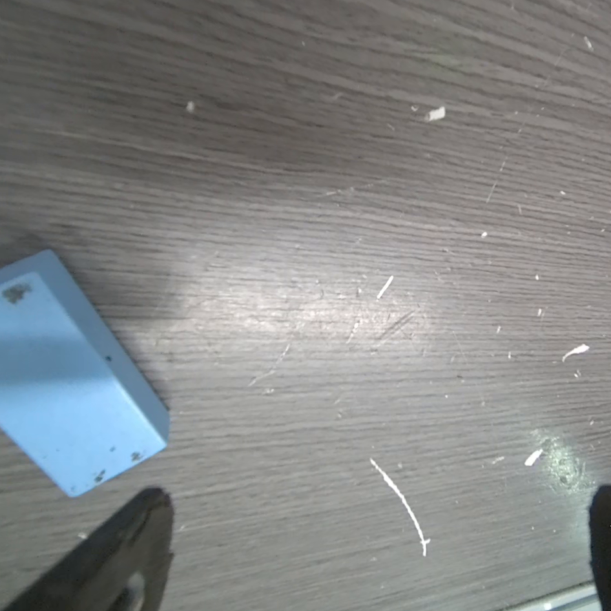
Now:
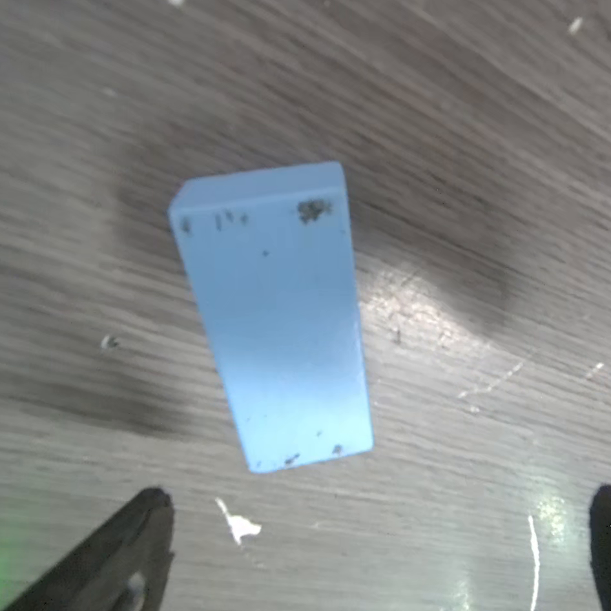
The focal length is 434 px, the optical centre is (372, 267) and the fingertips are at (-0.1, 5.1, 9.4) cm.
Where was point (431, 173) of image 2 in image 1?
[132, 233]
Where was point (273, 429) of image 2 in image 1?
[71, 457]
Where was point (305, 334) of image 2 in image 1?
[56, 380]
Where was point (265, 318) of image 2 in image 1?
[19, 379]
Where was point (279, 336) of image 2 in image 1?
[38, 388]
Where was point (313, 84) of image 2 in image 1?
[4, 202]
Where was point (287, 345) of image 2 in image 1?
[48, 393]
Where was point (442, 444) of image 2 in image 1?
[258, 426]
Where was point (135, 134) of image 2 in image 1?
out of view
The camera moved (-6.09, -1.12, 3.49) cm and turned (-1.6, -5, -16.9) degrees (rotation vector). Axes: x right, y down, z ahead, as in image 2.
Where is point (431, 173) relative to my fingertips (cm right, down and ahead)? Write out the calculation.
Same point in image 1: (132, 233)
Lens distortion: small
Without the rotation = (132, 233) rotated by (1.6, 5, 16.9) degrees = (199, 162)
Disparity in x = 199 − 431 = -232 px
Pixels from centre = 199 − 372 = -173 px
Depth = (focal length × move right − pixels from centre × move ahead) ÷ disparity = (434 × (-6.09) − (-173) × 3.49) ÷ (-232) = (-2643.06 − (-603.77)) ÷ (-232) = -2039.29 ÷ (-232) = 8.8 cm
Right of the camera = (x − centre x) × depth ÷ focal length = (431 − 372) × 8.8 ÷ 434 = 1.2 cm
Down from the camera = (y − centre y) × depth ÷ focal length = (173 − 267) × 8.8 ÷ 434 = -1.9 cm
Offset = (right, down, depth) − fingertips = (1.2, -1.9, 8.8) − (-0.1, 5.1, 9.4) = (1.3, -7.0, -0.6) cm
If I closed now, would that point be between the fingertips? no
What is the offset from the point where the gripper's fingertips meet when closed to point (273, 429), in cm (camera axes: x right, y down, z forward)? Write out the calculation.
Same point in image 1: (71, 457)
Lens distortion: small
Without the rotation = (71, 457) rotated by (1.6, 5, 16.9) degrees = (89, 349)
Disparity in x = 89 − 273 = -184 px
Pixels from centre = 89 − 372 = -283 px
Depth = (focal length × move right − pixels from centre × move ahead) ÷ disparity = (434 × (-6.09) − (-283) × 3.49) ÷ (-184) = (-2643.06 − (-987.67)) ÷ (-184) = -1655.39 ÷ (-184) = 9.0 cm
Right of the camera ≈ -2.1 cm
Down from the camera ≈ 3.1 cm
Offset = (right, down, depth) − fingertips = (-2.1, 3.1, 9.0) − (-0.1, 5.1, 9.4) = (-2.0, -2.0, -0.4) cm
If I closed now, would that point be between the fingertips? no
